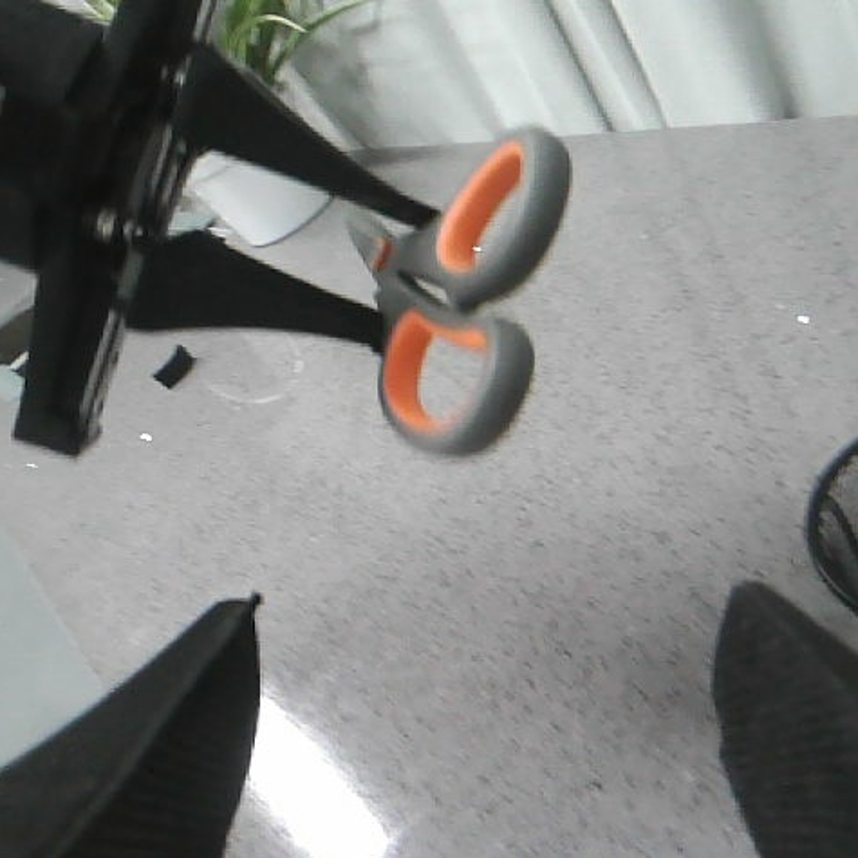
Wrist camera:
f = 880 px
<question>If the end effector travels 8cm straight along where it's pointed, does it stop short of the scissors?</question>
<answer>Yep</answer>
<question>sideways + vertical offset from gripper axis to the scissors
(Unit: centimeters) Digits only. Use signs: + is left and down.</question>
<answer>[0.3, -3.1]</answer>
